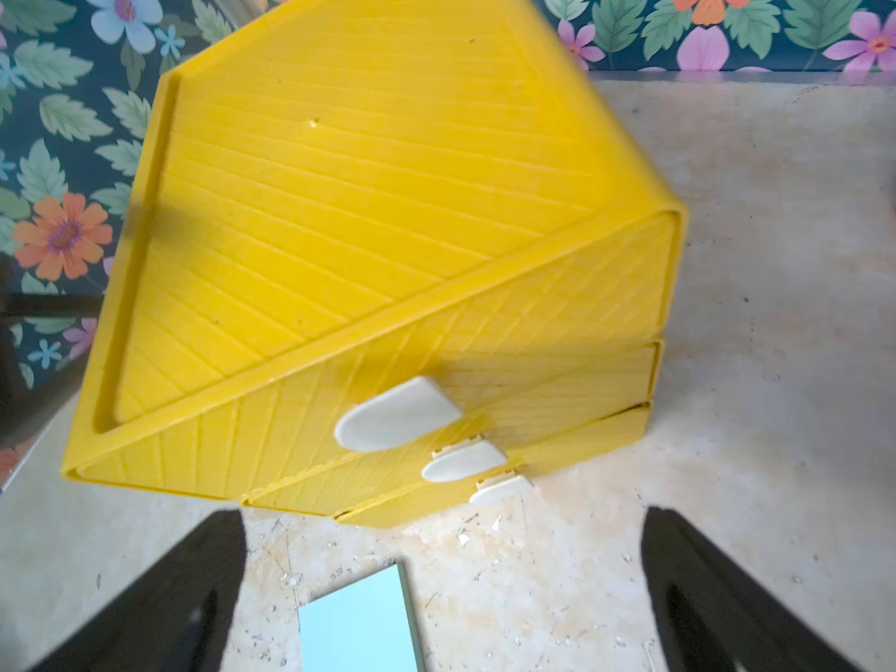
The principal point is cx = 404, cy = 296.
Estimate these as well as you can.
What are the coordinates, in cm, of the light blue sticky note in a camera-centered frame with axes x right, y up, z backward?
(-4.7, -20.2, -27.6)

